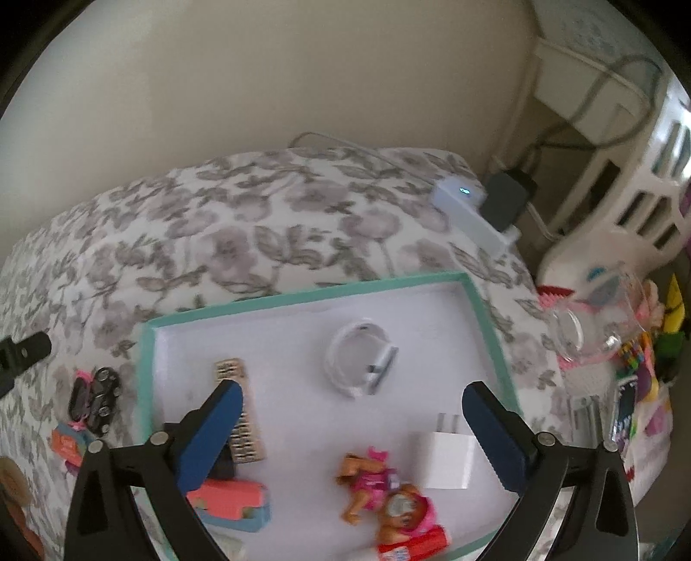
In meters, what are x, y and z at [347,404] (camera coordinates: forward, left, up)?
(0.194, 0.002, -0.077)

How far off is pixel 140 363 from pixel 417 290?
0.251m

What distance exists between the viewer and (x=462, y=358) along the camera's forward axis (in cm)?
21.6

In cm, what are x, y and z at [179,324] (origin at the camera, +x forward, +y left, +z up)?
(19.8, 14.8, -1.8)

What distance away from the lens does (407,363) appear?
0.212 m

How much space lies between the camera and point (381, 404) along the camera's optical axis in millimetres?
195

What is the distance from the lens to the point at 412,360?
21.3 cm

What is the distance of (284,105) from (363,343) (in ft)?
1.202

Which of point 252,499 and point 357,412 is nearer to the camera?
point 252,499

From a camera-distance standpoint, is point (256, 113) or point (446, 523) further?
point (256, 113)

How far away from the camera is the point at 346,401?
0.195 meters

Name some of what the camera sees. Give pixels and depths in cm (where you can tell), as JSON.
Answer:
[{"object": "white smartwatch", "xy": [361, 360]}, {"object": "white plastic chair", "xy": [622, 203]}, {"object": "red tube", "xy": [415, 548]}, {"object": "patterned bar", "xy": [248, 436], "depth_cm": 16.4}, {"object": "coral-and-blue block", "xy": [236, 503], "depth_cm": 13.3}, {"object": "white hub", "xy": [471, 207], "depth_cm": 27.2}]

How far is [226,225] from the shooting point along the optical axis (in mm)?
272

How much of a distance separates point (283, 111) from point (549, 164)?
0.435 m

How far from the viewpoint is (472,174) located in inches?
14.19

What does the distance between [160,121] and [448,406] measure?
55.4 centimetres

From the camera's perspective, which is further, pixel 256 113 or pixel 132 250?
pixel 256 113

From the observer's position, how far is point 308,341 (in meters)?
0.215
